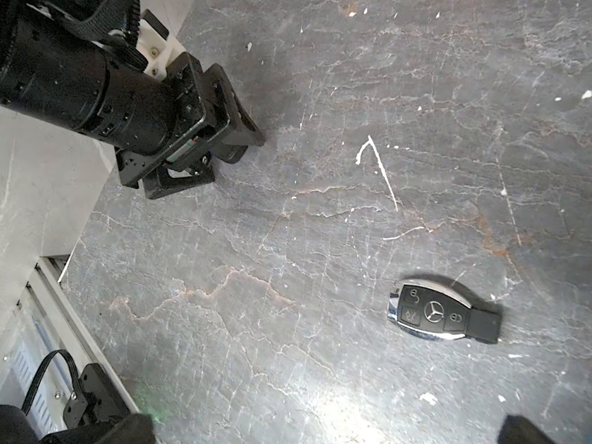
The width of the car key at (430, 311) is 0.033 m.
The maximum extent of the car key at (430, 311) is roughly 0.072 m.
